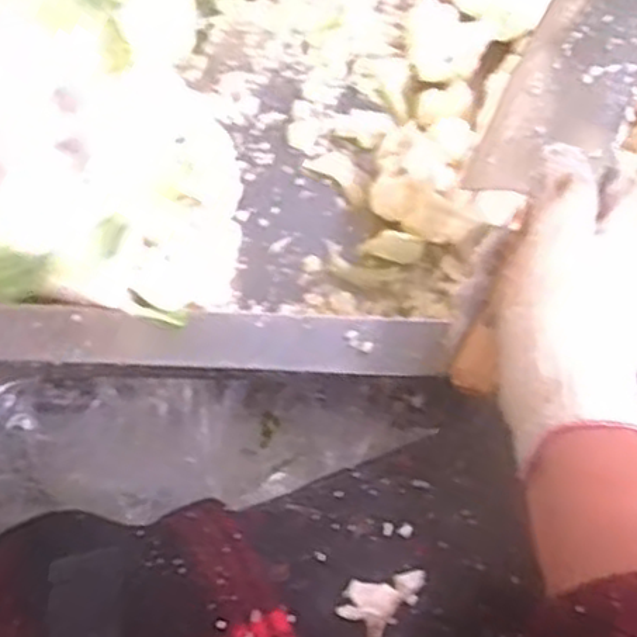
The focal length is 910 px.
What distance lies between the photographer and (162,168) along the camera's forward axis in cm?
50.3

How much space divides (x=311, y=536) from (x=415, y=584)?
5.2 centimetres

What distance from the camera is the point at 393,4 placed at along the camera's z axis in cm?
63.6

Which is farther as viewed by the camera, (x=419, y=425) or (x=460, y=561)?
(x=419, y=425)

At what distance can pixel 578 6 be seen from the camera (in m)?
0.515

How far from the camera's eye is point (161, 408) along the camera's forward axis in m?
0.661

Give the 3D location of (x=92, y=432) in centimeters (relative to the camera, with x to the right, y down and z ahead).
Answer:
(-16.7, 8.4, 66.0)

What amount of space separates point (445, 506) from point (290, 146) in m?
0.281

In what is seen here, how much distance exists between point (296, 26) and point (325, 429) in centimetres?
28.6

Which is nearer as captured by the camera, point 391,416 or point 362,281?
point 362,281

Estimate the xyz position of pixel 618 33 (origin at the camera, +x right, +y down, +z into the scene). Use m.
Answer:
(0.156, -0.149, 0.486)

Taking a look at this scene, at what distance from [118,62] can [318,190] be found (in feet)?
0.498

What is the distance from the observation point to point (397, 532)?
0.405 metres

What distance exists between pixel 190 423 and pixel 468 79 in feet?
0.972

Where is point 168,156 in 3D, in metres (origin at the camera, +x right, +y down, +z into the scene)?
(-0.084, -0.090, 0.506)

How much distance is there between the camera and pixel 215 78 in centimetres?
60.8

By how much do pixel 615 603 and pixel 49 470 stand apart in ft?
1.529

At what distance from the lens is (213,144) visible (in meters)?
0.519

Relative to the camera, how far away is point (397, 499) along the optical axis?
0.416m

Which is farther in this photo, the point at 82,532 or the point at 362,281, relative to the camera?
the point at 362,281

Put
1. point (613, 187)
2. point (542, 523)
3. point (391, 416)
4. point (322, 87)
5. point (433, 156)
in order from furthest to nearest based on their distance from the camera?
1. point (391, 416)
2. point (322, 87)
3. point (433, 156)
4. point (613, 187)
5. point (542, 523)

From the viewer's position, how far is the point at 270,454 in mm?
658

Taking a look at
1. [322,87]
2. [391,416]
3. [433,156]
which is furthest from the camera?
[391,416]
